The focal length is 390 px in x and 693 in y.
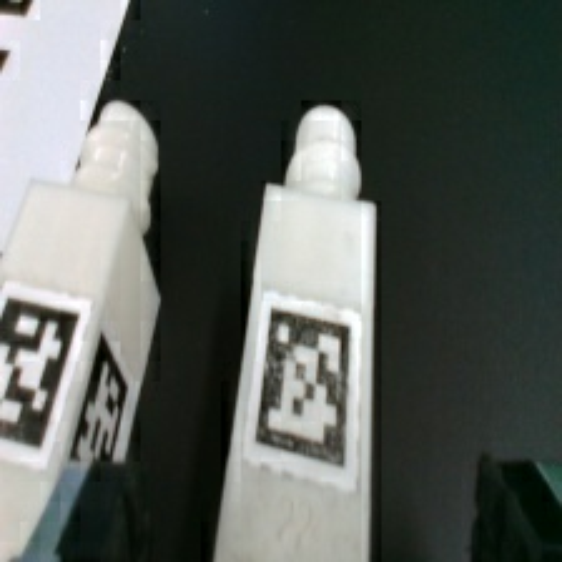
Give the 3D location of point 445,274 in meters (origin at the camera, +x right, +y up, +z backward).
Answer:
(0.055, 0.000, -0.136)

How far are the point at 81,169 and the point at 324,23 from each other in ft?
0.360

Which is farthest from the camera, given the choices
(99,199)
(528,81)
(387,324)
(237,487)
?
(528,81)

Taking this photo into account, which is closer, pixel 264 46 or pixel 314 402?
pixel 314 402

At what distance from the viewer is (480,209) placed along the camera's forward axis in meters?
0.145

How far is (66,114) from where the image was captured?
0.162 m

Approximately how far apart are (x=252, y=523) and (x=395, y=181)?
3.81 inches

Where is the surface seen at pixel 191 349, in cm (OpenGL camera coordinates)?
(-3.0, -1.3, -12.8)

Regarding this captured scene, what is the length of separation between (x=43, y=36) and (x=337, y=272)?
15.7 centimetres

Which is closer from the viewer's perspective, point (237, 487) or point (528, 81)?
point (237, 487)

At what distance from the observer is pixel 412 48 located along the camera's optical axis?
0.174 m

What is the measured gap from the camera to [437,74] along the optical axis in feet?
0.552

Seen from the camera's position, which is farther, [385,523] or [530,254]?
[530,254]

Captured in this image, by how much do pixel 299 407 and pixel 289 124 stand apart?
8.8 centimetres

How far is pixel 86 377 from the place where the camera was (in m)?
0.094

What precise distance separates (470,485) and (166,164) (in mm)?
121

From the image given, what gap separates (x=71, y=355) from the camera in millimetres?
94

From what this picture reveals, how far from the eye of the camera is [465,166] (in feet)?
0.497

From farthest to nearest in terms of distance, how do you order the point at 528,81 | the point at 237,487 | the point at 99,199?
1. the point at 528,81
2. the point at 99,199
3. the point at 237,487

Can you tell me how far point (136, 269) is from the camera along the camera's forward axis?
0.115m

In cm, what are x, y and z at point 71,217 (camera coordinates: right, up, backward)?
(-5.7, 0.9, -10.7)

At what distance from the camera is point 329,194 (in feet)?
0.375

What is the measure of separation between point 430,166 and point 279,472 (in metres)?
0.100
